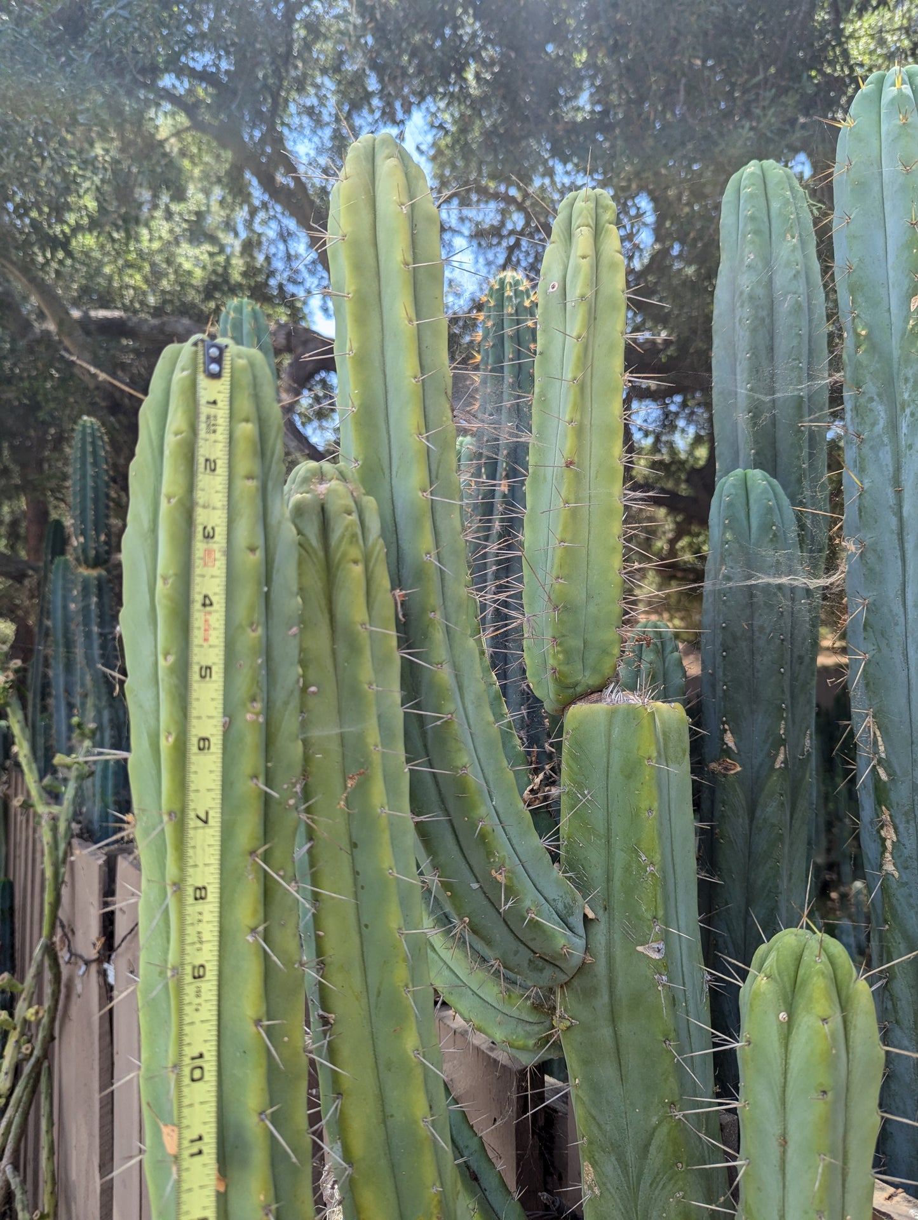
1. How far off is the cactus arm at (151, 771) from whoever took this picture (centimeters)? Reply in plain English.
Measured from the camera, the cactus arm at (151, 771) is 34.9 centimetres away.
